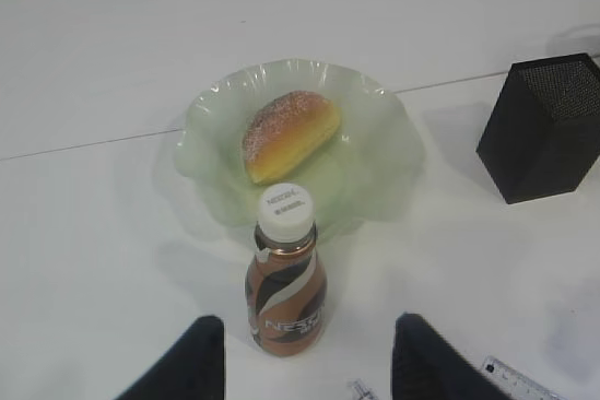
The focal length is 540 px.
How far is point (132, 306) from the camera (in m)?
0.439
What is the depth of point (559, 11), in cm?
68.9
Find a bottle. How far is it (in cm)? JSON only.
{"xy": [285, 284], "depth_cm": 33.4}
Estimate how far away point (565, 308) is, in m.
0.446
